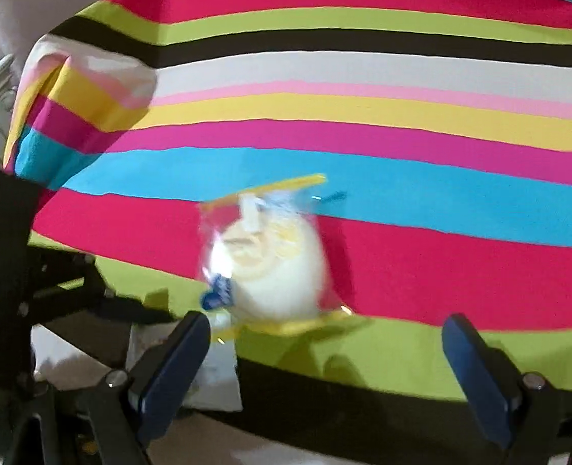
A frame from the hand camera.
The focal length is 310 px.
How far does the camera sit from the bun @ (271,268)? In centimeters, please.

16.5 centimeters

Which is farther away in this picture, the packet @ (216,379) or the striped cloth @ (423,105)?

the striped cloth

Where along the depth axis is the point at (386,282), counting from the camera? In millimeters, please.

185 millimeters

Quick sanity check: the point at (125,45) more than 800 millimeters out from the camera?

no

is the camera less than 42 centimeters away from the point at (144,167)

yes

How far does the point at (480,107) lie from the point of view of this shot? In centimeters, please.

24.6 centimeters

